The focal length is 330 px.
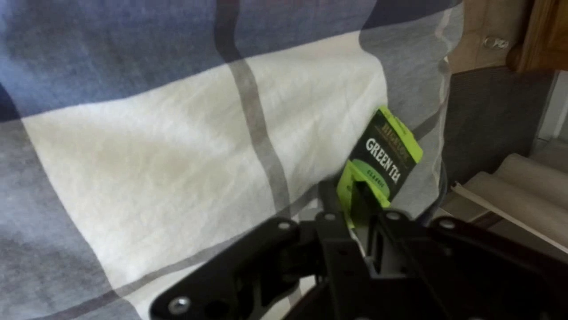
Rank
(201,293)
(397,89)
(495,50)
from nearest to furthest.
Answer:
(201,293) < (397,89) < (495,50)

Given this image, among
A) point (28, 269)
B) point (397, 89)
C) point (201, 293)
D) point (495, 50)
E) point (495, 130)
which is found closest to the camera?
point (201, 293)

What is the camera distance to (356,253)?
97 mm

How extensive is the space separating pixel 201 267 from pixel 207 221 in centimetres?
4.9

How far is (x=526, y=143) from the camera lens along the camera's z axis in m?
1.722

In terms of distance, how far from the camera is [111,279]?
0.135 m

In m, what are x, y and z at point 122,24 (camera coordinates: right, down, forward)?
(-0.052, -0.044, 0.104)

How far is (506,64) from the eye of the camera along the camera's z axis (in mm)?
1368

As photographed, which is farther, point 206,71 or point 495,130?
point 495,130

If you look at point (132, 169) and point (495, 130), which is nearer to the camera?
point (132, 169)

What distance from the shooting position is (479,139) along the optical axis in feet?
4.925

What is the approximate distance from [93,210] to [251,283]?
0.068 metres

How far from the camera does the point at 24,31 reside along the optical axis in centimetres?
9.4

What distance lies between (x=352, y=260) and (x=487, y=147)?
68.88 inches

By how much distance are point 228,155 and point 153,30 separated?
5.5 centimetres

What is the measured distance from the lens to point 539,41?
127.1 cm

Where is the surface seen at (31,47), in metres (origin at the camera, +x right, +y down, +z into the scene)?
(-0.075, -0.034, 0.096)

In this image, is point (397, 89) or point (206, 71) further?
point (397, 89)

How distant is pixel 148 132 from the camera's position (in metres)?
0.120

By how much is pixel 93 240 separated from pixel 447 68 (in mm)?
227

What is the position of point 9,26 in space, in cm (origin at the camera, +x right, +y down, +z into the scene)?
(-7.8, -3.8, 9.2)

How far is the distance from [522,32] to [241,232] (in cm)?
163.2

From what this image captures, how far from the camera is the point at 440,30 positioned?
20.2 cm
